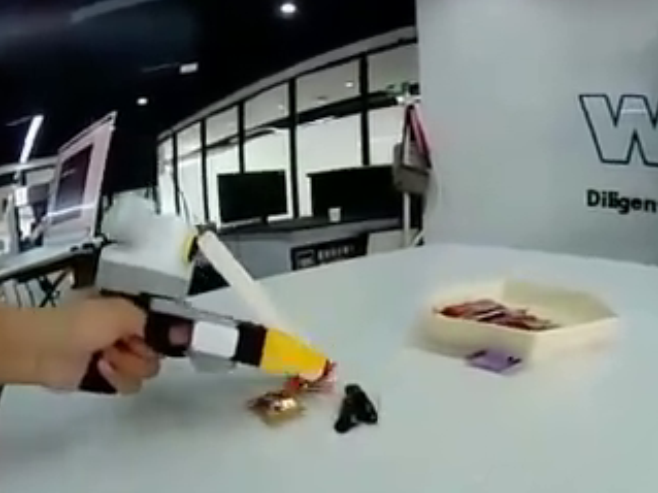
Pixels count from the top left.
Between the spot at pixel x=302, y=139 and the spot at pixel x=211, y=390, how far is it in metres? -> 4.30m.
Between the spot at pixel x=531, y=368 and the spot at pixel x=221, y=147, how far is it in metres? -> 5.30m.
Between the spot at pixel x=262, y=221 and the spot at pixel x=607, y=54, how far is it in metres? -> 2.52m.
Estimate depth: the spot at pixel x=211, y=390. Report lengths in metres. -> 0.34m.
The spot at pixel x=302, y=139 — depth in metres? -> 4.45m.
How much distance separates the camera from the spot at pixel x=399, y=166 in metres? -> 2.74m.
